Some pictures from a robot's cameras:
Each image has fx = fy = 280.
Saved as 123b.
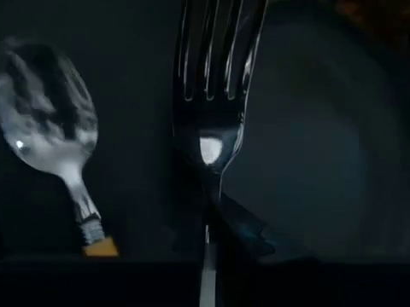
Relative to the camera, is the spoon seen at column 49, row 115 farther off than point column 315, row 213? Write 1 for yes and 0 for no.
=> 0
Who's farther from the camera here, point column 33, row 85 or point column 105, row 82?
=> Point column 105, row 82
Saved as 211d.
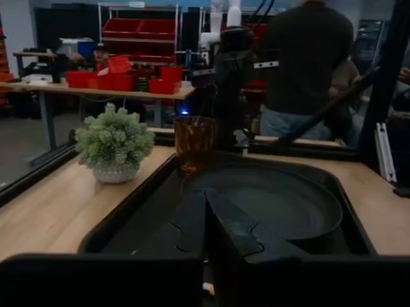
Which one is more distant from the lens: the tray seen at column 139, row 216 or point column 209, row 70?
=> Point column 209, row 70
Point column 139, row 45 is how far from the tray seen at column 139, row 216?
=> 351.3 cm
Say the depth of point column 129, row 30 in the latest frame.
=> 351.8 cm
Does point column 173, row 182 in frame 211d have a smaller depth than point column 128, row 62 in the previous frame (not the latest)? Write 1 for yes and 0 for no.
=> 0
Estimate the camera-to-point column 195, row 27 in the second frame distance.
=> 358.8 cm
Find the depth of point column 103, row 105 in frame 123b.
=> 14.9 cm
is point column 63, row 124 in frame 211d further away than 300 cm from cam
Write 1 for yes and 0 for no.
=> 1
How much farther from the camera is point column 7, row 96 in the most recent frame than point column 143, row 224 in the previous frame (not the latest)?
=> 364.5 cm
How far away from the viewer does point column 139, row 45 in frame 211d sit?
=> 350.9 cm
